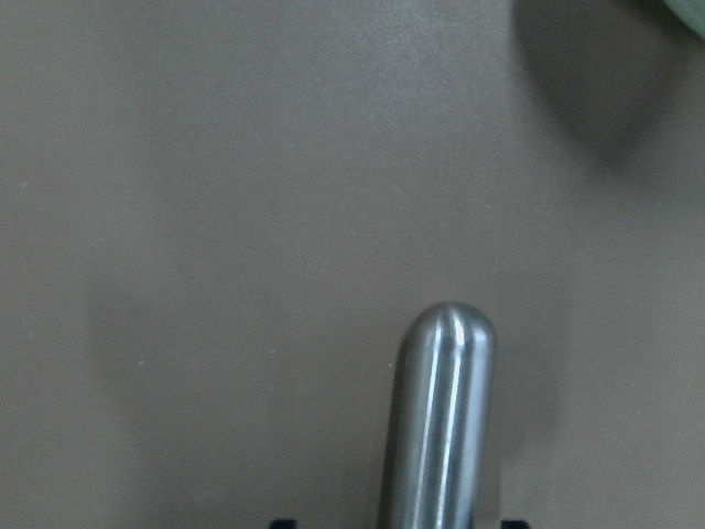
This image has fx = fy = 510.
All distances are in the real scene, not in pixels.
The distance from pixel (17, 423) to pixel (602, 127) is 7.9 inches.
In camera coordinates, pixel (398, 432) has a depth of 5.7 inches.
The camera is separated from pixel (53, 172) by 6.0 inches.
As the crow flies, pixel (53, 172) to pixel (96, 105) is 0.9 inches.
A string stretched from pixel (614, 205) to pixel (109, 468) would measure 6.9 inches.
